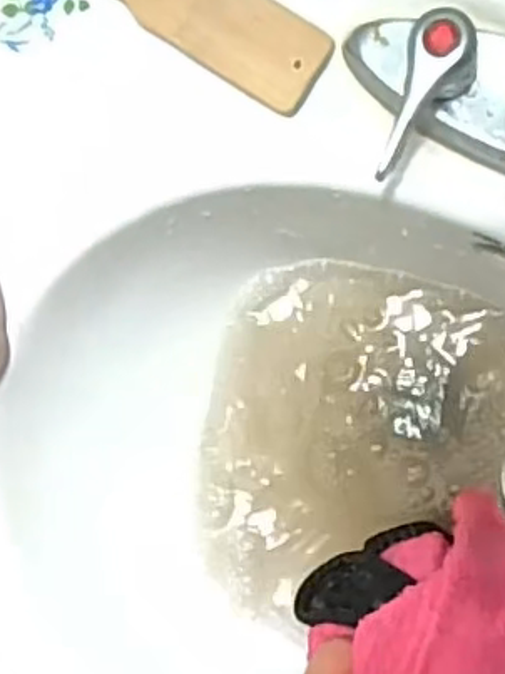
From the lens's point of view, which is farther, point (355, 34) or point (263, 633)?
point (263, 633)

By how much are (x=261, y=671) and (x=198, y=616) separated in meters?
0.045

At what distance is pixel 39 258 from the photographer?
1.560 ft

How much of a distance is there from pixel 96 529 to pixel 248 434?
3.82 inches

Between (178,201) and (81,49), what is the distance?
0.086 metres

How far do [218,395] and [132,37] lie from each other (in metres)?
0.190

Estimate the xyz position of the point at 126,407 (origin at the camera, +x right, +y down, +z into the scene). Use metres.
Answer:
(-0.068, 0.038, 0.509)

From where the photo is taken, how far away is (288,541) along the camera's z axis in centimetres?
51.0

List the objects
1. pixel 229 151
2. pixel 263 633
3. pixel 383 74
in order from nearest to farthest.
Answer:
pixel 383 74 → pixel 229 151 → pixel 263 633

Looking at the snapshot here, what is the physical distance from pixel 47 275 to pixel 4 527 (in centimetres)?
12.9

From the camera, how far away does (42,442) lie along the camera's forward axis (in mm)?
487

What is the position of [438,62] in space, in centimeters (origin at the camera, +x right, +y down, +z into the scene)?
(7.3, -10.7, 37.6)

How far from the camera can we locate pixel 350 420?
514 millimetres

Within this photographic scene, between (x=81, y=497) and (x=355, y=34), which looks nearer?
(x=355, y=34)

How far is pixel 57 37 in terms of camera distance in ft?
1.537

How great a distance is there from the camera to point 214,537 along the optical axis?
51.7cm

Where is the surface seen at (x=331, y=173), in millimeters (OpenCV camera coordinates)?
(37, -74, 438)

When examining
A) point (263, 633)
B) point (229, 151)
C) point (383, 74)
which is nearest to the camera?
point (383, 74)

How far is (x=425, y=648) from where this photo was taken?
38.0 centimetres

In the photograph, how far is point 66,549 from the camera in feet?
1.608

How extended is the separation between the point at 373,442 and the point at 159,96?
209 millimetres

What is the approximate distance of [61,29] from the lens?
1.533 ft
